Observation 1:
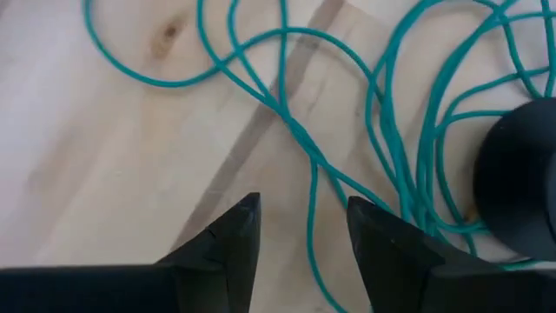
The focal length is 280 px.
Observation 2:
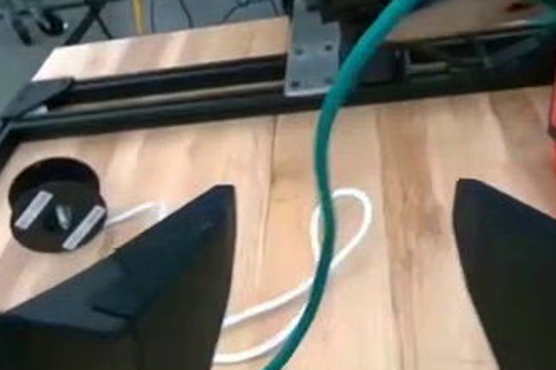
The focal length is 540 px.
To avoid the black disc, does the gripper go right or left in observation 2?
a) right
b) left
a) right
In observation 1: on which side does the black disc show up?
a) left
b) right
b) right
